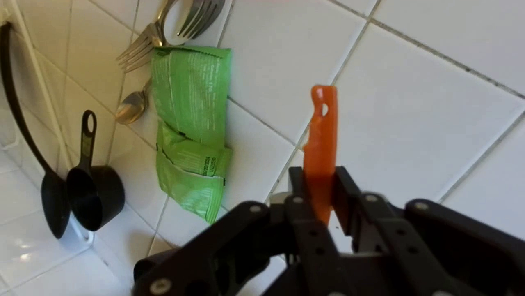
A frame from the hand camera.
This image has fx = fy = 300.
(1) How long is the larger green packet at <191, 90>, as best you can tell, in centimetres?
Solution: 17.4 cm
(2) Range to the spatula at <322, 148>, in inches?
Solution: 6.2 in
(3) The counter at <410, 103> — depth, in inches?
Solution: 8.4 in
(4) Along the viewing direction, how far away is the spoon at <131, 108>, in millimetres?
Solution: 355 mm
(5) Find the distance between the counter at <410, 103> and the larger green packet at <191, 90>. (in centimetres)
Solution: 19.0 cm
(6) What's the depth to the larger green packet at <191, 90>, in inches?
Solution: 11.3 in
